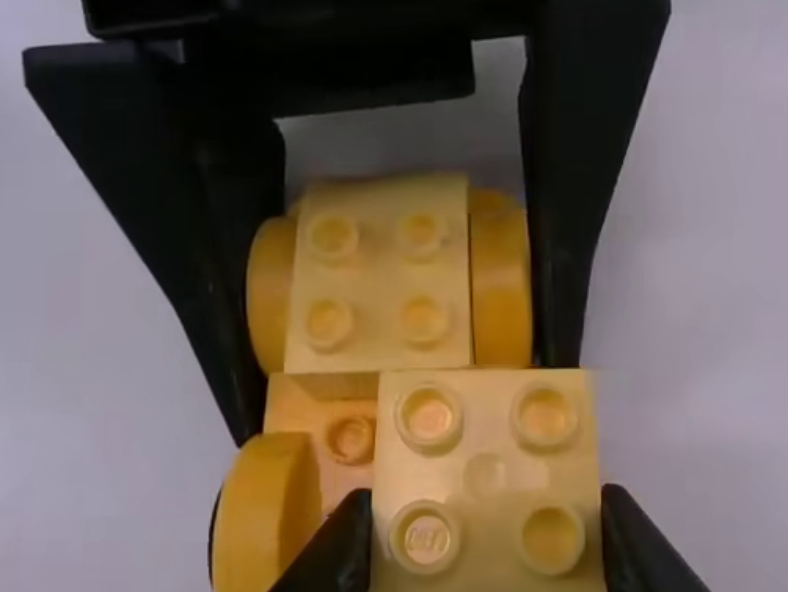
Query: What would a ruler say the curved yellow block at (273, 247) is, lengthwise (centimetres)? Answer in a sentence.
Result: Based on the photo, the length of the curved yellow block at (273, 247) is estimated at 2.8 cm.
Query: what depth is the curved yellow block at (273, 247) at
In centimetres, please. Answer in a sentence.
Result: The depth at the curved yellow block at (273, 247) is 11.4 cm.
